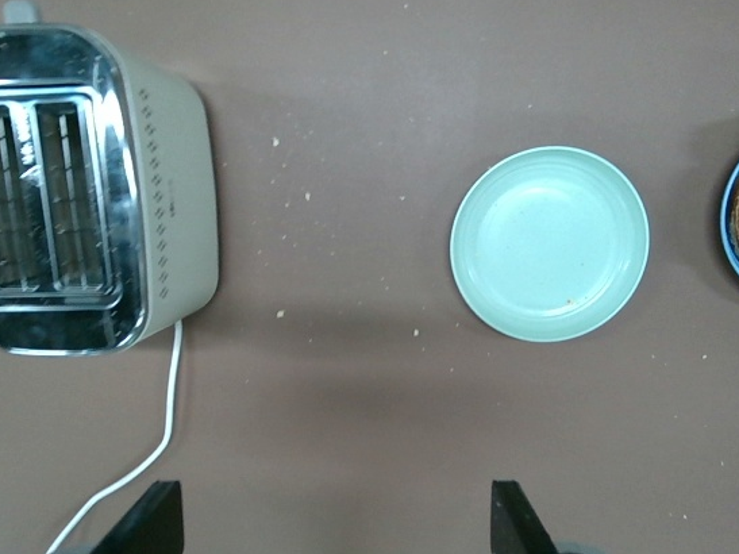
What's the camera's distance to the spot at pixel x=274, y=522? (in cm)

62.3 cm from the camera.

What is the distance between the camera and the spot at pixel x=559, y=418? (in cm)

Roughly 57.6 cm.

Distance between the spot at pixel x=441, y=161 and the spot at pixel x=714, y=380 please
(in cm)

37.8 cm

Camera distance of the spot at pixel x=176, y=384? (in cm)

It's 60.2 cm away.

